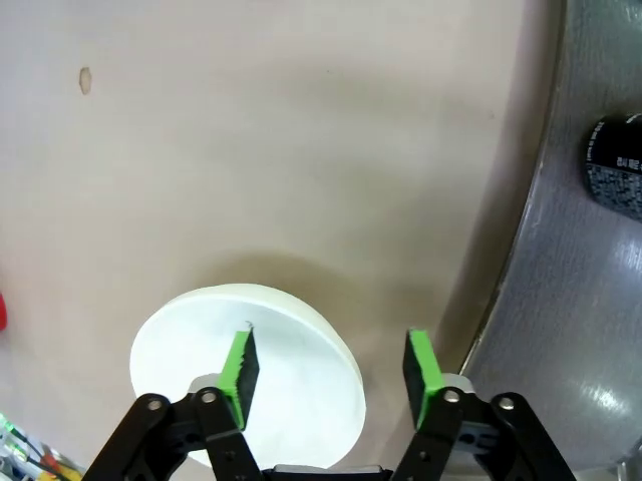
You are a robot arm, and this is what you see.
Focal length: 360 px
distance from camera to the spot at pixel (x=173, y=440) ... 8.9 cm
the spot at pixel (x=343, y=335) observed depth ... 19.0 cm
distance from camera to the spot at pixel (x=137, y=101) ... 16.1 cm
farther one between the spot at pixel (x=475, y=324) and the spot at pixel (x=473, y=32) ... the spot at pixel (x=475, y=324)
the spot at pixel (x=151, y=100) depth ... 16.0 cm
lens-to-spot at pixel (x=260, y=51) distance ... 14.9 cm
